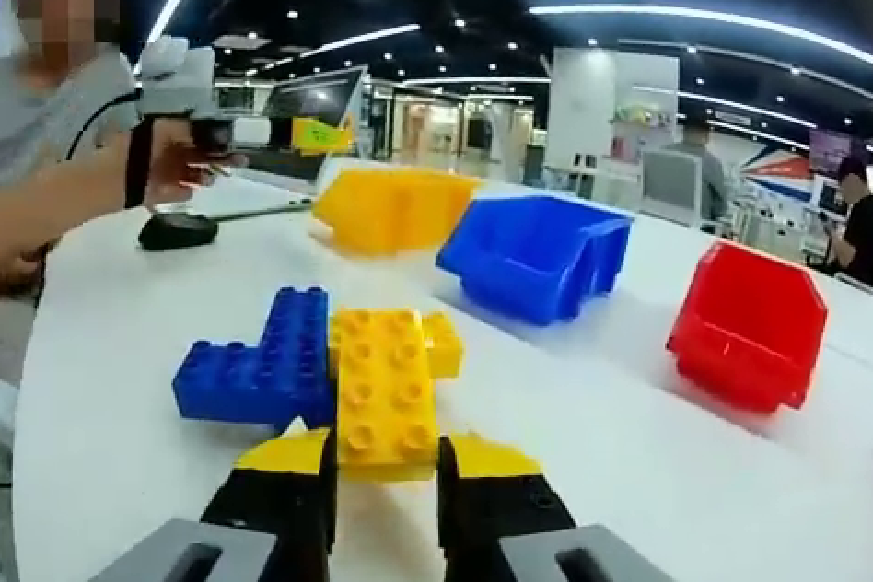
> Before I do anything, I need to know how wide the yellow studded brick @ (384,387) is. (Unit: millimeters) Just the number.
32
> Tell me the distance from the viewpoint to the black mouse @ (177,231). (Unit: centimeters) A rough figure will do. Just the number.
40
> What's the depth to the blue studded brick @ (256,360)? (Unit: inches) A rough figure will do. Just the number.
6
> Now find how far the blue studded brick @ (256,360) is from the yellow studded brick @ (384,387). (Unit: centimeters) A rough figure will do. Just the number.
7
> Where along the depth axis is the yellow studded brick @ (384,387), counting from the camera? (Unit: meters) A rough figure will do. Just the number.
0.12
